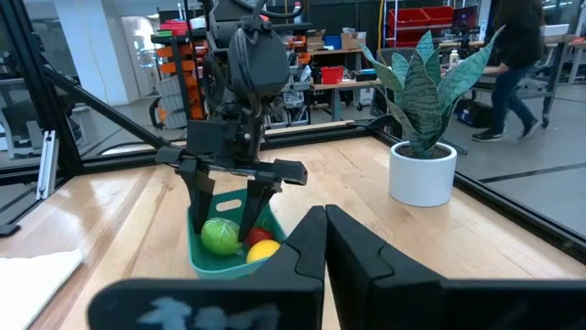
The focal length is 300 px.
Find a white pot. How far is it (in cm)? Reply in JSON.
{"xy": [419, 177], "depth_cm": 42.5}
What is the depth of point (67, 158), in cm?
64.2
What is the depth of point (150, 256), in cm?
38.1
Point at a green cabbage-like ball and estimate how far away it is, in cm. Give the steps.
Pixel: (221, 228)
Edge pixels: (200, 236), (237, 236)
Size in the image = 237 - 200 = 37 px
Real size ~ 4.2 cm
Depth = focal length * real size / size in the image = 300 * 4.2 / 37 = 34.1 cm
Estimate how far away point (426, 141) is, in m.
0.423
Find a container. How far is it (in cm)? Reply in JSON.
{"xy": [332, 40], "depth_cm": 348.8}
